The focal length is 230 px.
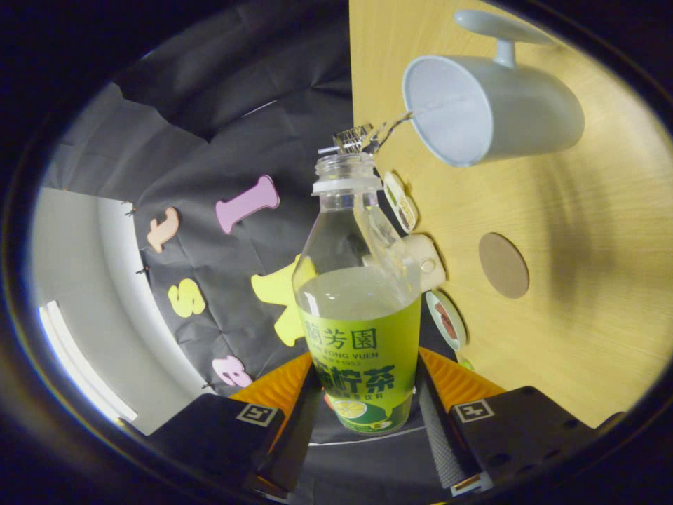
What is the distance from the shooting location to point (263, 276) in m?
0.861

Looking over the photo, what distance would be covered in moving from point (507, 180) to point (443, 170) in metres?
0.147

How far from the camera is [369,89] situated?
37.6 centimetres

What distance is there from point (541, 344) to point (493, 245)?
0.174m

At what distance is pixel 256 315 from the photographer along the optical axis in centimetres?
88.6

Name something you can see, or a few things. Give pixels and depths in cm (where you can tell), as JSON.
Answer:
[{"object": "cup", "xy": [495, 108]}, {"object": "coaster", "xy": [504, 265], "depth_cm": 23.4}, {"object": "clear plastic bottle", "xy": [356, 245]}, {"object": "square black-and-white marker", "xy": [256, 414]}]

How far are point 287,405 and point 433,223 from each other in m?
0.458

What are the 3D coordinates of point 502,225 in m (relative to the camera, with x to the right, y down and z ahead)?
(0.192, -0.038, 0.212)

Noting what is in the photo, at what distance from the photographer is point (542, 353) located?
0.167 m

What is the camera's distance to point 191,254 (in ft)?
3.029

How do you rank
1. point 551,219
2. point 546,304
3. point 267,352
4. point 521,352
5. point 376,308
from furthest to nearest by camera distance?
1. point 267,352
2. point 521,352
3. point 546,304
4. point 551,219
5. point 376,308

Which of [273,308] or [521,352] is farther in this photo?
[273,308]

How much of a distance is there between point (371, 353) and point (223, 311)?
102.8 cm

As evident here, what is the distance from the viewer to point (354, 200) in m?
0.097

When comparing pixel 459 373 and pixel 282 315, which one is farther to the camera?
pixel 282 315

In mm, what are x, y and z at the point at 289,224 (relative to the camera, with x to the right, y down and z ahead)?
(-177, -120, 819)

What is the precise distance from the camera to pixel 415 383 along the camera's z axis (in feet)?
0.356

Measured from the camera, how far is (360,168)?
0.095 meters
